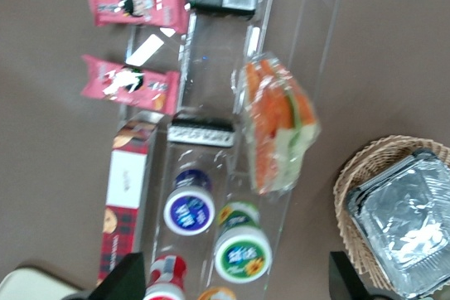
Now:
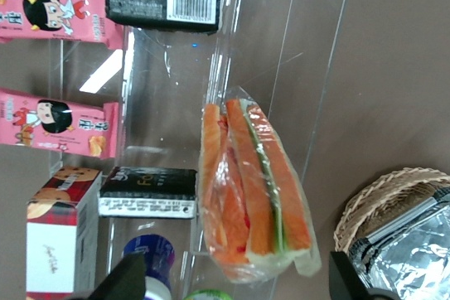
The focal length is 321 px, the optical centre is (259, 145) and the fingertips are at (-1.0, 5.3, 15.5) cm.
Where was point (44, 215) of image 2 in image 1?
[125, 145]
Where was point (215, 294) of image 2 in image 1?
[245, 203]
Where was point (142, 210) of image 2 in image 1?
[197, 138]
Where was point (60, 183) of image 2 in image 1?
[132, 128]
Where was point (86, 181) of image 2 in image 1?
[149, 128]
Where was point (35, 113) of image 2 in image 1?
[120, 75]
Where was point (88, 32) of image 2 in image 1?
[160, 19]
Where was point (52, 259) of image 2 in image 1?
[126, 180]
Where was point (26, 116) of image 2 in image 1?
[113, 77]
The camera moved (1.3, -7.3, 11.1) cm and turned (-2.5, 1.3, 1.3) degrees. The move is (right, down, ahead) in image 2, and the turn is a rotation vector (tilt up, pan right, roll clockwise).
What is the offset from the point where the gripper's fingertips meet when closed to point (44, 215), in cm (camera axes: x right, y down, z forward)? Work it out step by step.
Match in image 1: (125, 145)
Lens distortion: small
With the camera's turn undone = (125, 145) rotated by (2.5, -1.3, -1.3) degrees = (116, 134)
Disparity in y = 134 - 215 = -81 px
Pixels from centre = 134 - 145 = -11 px
Depth = (focal length * move down - pixels from centre * move ahead) / disparity = (321 * (-7.3) - (-11) * 11.1) / (-81) = (-2343.3 - (-122.1)) / (-81) = -2221.2 / (-81) = 27.4 cm
Right of the camera: about -18.7 cm
Down from the camera: about 6.0 cm
Offset = (right, down, depth) - fingertips = (-18.7, 6.0, 27.4) - (-1.0, 5.3, 15.5) = (-17.7, 0.7, 11.9) cm
Between the fingers? no
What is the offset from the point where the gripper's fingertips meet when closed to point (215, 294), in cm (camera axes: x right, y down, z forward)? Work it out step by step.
Match in image 1: (245, 203)
Lens distortion: small
With the camera's turn undone = (245, 203) rotated by (2.5, -1.3, -1.3) degrees = (239, 189)
Disparity in y = 189 - 294 = -105 px
Pixels from centre = 189 - 145 = 44 px
Depth = (focal length * move down - pixels from centre * move ahead) / disparity = (321 * (-7.3) - 44 * 11.1) / (-105) = (-2343.3 - 488.4) / (-105) = -2831.7 / (-105) = 27.0 cm
Right of the camera: about -3.8 cm
Down from the camera: about 12.7 cm
Offset = (right, down, depth) - fingertips = (-3.8, 12.7, 27.0) - (-1.0, 5.3, 15.5) = (-2.8, 7.4, 11.5) cm
Between the fingers? no
